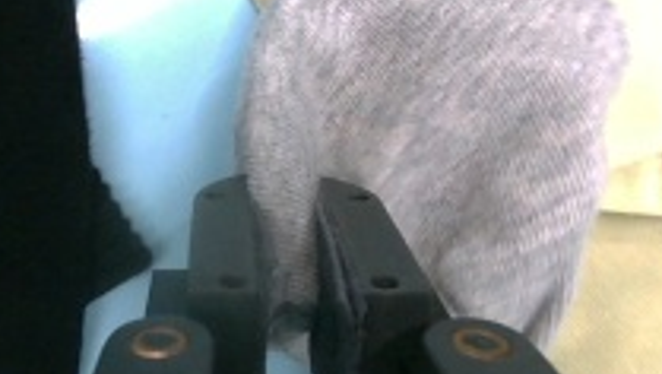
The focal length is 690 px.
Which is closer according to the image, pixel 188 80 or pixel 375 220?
pixel 375 220

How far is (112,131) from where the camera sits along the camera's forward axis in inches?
4.77

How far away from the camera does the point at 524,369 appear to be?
70 millimetres

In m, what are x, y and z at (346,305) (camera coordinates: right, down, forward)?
(0.002, 0.014, 0.082)

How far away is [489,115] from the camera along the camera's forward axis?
10.7cm

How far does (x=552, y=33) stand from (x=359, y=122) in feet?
0.100

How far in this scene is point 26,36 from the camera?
10.2 centimetres

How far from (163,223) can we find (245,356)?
53mm

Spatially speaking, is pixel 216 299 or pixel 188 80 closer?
pixel 216 299

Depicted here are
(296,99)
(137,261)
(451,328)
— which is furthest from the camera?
(137,261)

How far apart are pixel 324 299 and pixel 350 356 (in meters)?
0.014

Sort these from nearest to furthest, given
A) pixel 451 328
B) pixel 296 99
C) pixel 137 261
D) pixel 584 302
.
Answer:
pixel 451 328, pixel 296 99, pixel 137 261, pixel 584 302

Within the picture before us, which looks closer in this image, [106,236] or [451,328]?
[451,328]

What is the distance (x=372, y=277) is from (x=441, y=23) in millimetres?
45

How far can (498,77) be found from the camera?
10.7cm

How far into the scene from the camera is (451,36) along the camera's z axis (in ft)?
0.354

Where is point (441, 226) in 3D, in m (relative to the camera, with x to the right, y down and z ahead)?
(0.017, 0.006, 0.111)

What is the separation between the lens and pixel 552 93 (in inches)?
4.17

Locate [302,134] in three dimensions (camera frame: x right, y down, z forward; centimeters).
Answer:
(-0.4, -0.8, 10.0)

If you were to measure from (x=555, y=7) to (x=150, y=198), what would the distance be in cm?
7.3

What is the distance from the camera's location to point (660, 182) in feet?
0.487

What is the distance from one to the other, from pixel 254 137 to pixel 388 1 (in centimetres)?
3.0

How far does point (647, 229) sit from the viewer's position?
0.152 meters
